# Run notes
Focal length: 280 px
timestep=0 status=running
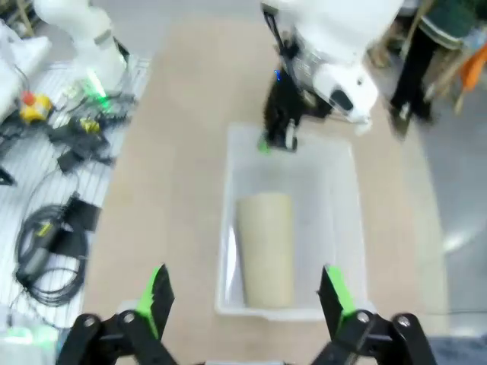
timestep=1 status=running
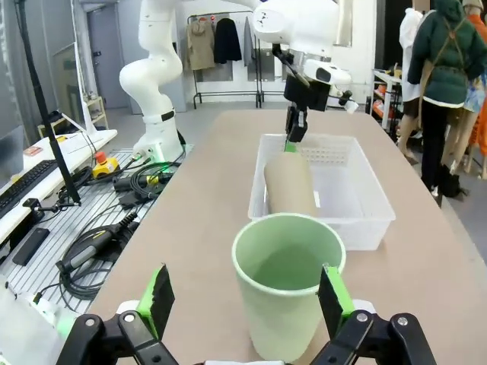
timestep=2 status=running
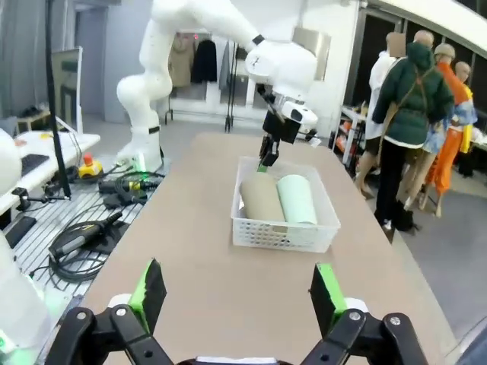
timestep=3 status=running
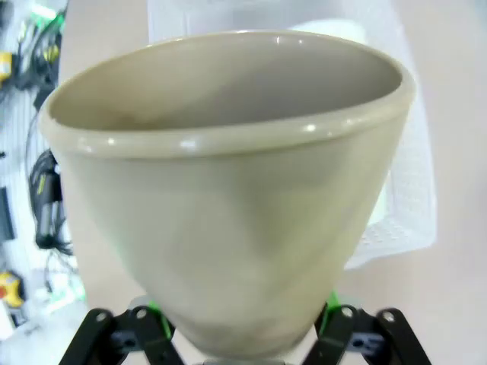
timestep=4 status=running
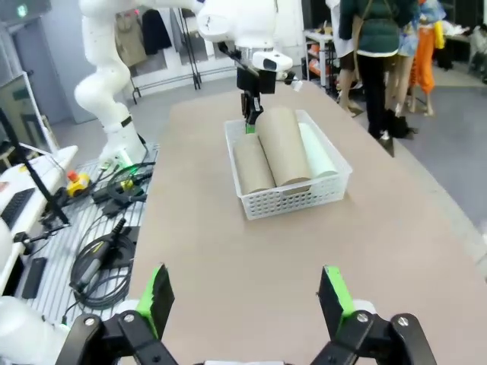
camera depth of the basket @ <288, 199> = 19.3 in
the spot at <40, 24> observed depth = 106.6 in
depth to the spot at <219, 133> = 31.8 in
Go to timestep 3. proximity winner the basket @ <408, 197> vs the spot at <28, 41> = The basket @ <408, 197>
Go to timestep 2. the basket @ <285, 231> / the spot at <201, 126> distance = 147.7 in
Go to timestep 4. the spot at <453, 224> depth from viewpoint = 54.4 in
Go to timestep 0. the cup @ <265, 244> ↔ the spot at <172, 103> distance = 14.1 in
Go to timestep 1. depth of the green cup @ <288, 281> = 10.4 in
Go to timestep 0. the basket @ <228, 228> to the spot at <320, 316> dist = 8.1 in
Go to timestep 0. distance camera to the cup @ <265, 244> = 14.3 in
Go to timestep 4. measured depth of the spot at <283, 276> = 16.3 in
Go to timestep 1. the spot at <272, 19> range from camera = 17.6 in
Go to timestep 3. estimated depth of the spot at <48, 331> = 15.5 in
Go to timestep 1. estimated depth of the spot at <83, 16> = 120.6 in
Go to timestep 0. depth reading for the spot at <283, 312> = 15.6 in
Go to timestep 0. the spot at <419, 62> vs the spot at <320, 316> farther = The spot at <419, 62>
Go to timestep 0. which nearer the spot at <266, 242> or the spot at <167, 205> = The spot at <266, 242>
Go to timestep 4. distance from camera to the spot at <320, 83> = 121.8 in
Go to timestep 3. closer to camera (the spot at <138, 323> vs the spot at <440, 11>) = The spot at <138, 323>
